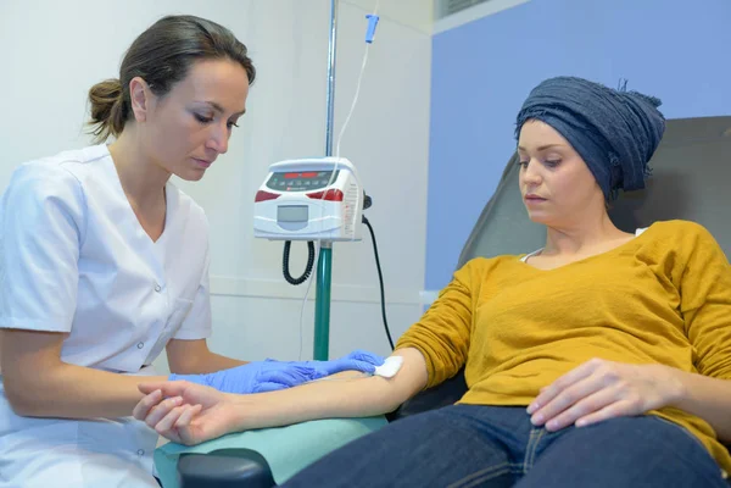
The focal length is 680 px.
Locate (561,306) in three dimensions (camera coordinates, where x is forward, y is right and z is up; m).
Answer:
(1.08, 0.31, -0.10)

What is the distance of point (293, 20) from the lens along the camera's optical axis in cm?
231

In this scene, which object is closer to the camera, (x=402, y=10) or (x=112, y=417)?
(x=112, y=417)

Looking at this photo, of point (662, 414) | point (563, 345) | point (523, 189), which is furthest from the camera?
point (523, 189)

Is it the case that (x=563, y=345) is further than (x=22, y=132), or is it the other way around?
(x=22, y=132)

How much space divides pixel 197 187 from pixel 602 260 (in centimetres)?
131

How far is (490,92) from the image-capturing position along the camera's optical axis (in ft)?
7.99

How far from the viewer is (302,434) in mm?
905

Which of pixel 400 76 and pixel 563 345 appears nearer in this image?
pixel 563 345

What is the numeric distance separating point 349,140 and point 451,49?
57 centimetres

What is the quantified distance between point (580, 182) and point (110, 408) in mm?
879

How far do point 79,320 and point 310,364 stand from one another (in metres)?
0.40

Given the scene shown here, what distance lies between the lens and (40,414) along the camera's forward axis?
1066 mm

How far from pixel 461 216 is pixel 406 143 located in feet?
1.20

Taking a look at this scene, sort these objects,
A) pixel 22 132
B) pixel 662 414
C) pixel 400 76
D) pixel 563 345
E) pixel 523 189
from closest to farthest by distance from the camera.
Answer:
1. pixel 662 414
2. pixel 563 345
3. pixel 523 189
4. pixel 22 132
5. pixel 400 76

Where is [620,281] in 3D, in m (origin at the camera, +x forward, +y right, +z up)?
(1.07, 0.41, -0.06)

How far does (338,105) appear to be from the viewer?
2414 millimetres

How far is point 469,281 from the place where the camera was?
4.27 ft

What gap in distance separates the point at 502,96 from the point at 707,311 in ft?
4.90

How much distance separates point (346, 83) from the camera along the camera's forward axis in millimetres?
2453

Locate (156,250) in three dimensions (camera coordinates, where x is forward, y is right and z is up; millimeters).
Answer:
(1271, -393, -13)

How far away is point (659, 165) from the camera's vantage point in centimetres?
132

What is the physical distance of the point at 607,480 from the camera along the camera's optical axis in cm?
69
